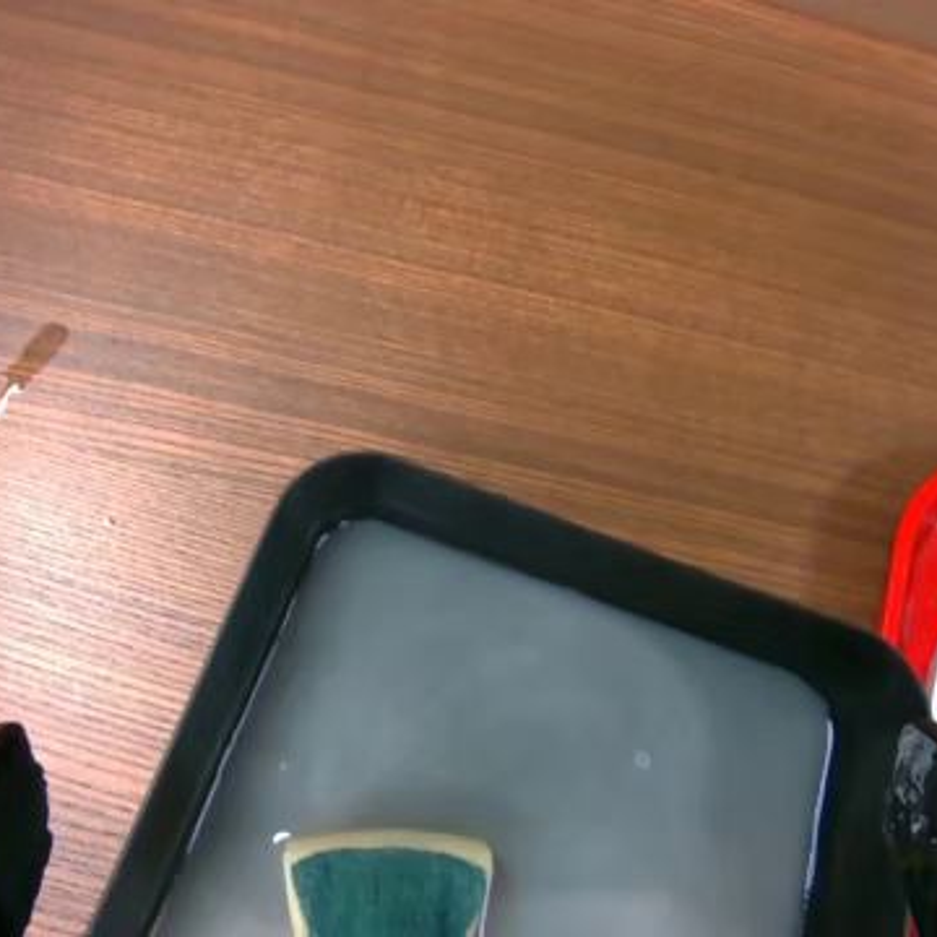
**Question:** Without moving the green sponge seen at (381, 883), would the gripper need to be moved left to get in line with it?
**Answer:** Yes

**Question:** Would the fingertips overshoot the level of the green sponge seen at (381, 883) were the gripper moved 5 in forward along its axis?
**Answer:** Yes

